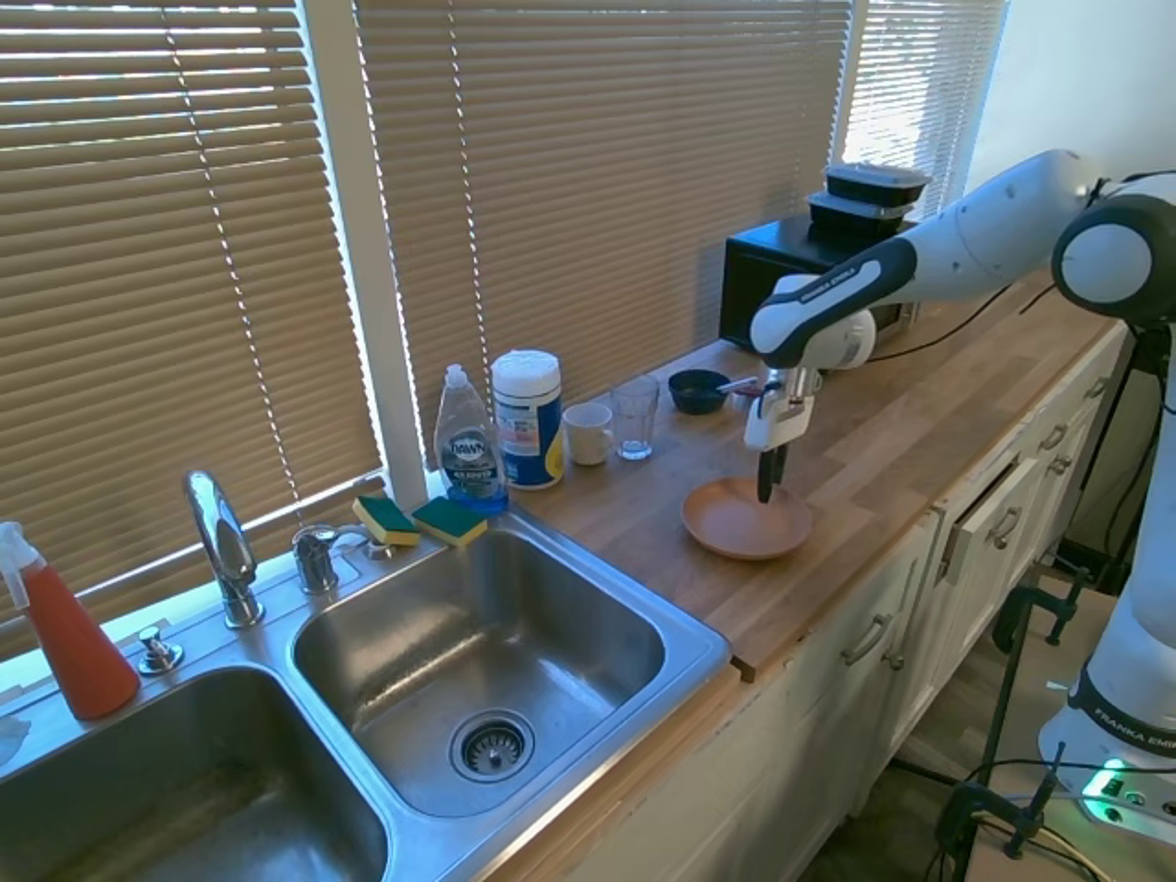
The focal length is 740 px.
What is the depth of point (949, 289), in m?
0.823
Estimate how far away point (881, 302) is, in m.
0.862
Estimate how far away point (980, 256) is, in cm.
77.5
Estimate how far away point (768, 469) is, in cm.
113.5
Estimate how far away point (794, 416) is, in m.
1.148
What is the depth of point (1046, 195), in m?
0.711
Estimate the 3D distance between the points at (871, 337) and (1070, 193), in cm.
32.2
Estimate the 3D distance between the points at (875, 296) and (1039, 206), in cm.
18.3
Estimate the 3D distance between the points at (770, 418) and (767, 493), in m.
0.149
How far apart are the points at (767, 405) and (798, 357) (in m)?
0.109
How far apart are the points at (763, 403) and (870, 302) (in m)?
0.237
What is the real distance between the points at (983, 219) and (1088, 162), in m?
0.098
